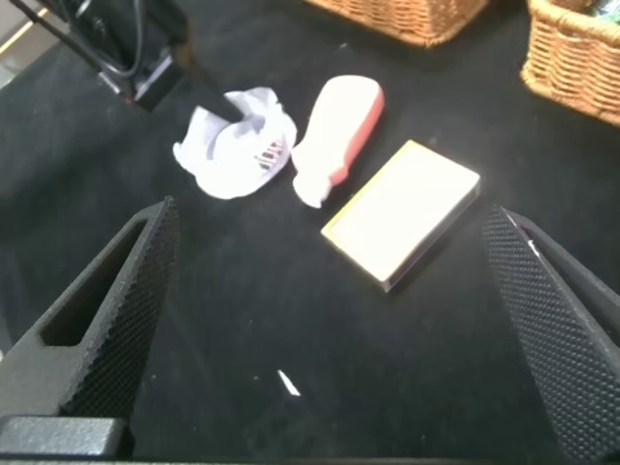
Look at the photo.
Which is nearest the camera out of the yellow card box at [403, 206] and point [404, 82]? -> The yellow card box at [403, 206]
Where along the depth axis is point [224, 231], counting from the camera? A rough figure will do. -> 14 in
Between the pink bottle at [333, 129] and point [469, 295], which is nearer the lens? -> Point [469, 295]
Depth estimate for point [382, 335], please. A rough figure will do. -> 11 in
What's the z-distance of point [66, 353] from the camera? A rough figure will do. -> 3 in
what is distance of point [129, 198] to the camera
A rough figure will do. -> 17 in
camera to point [366, 425] distance pls
A rough figure will do. -> 10 in
